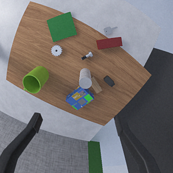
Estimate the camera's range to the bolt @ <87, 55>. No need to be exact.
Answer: About 31 cm
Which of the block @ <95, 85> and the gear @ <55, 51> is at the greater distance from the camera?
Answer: The block
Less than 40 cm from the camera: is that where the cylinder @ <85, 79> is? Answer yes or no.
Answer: Yes
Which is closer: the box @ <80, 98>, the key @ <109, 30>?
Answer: The key
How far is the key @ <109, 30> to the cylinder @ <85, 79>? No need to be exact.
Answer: About 18 cm
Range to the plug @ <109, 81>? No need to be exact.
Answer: About 35 cm
